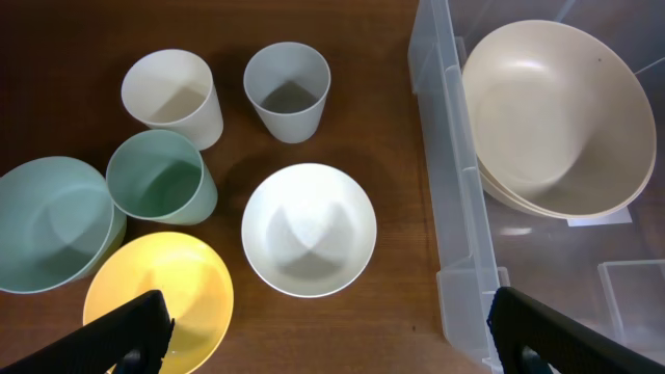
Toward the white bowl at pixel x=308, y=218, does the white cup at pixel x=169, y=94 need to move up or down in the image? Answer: down
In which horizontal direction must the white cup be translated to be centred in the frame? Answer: right
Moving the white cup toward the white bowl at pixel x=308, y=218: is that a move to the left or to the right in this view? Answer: right
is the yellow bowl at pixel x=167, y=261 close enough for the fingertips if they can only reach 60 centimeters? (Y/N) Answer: Y
